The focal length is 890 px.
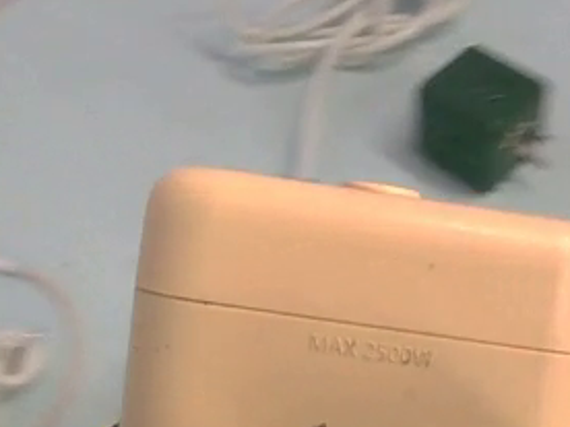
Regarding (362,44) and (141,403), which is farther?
(362,44)

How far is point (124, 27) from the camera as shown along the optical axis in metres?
0.68

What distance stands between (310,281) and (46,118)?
1.807 ft

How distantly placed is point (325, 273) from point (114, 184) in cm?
48.7

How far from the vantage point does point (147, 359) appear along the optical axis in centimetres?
10.2

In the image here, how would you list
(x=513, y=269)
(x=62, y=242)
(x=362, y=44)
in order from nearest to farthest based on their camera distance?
(x=513, y=269) < (x=62, y=242) < (x=362, y=44)

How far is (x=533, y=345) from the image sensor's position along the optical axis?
9.7 centimetres

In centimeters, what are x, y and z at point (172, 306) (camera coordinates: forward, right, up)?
(10.0, -1.2, -1.1)

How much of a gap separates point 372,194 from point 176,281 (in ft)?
0.08

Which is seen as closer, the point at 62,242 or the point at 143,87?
the point at 62,242

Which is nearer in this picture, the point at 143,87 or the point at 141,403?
the point at 141,403

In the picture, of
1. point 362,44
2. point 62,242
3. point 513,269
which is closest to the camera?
point 513,269

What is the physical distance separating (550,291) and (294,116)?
0.51 metres

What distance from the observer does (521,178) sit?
0.54 meters

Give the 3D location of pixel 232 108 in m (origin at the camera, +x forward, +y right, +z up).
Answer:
(0.608, -0.033, 0.068)

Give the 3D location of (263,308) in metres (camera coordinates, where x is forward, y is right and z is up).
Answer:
(0.099, -0.002, -0.011)

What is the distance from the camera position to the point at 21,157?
1.966 ft

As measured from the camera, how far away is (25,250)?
546 mm

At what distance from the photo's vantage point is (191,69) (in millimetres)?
640

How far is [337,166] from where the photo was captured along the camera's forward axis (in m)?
0.56

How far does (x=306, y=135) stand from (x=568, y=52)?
7.56 inches

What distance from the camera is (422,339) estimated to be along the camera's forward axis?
98mm
